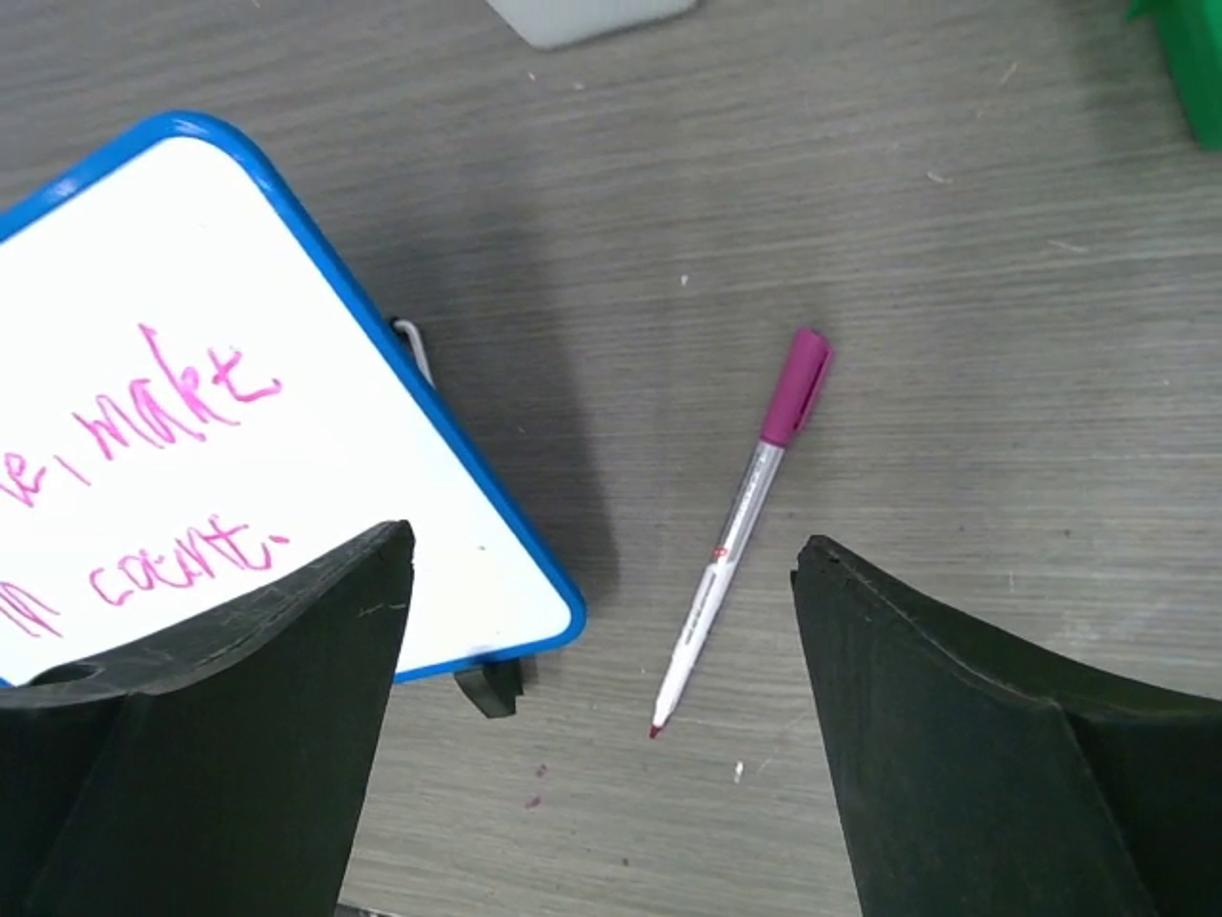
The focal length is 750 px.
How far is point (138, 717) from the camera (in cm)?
6.5
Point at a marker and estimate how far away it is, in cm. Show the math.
Position in the image: (808, 363)
Edge pixels: (671, 715), (818, 335)
Span in pixels = √((818 − 671)² + (715 − 335)²) = 407 px
Physical span ≈ 16.0 cm
Distance = focal length × physical span ÷ span in pixels = 750 × 16.0 ÷ 407 = 29.5 cm
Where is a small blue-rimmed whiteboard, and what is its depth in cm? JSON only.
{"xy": [214, 409], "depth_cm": 23.4}
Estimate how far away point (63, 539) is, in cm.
27.8
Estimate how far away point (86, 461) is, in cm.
25.2
